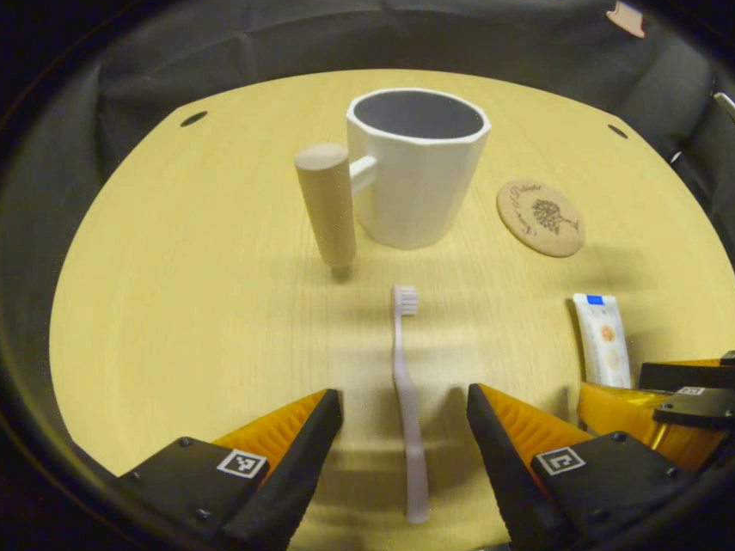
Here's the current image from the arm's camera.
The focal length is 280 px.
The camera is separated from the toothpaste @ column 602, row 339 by 0.143 m.
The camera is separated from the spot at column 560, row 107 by 0.370 m.
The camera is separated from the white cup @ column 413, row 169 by 0.136 m.
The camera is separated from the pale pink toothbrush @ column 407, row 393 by 0.157 m.
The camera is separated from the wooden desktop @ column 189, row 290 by 0.207 m.
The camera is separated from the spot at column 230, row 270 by 0.213 m.
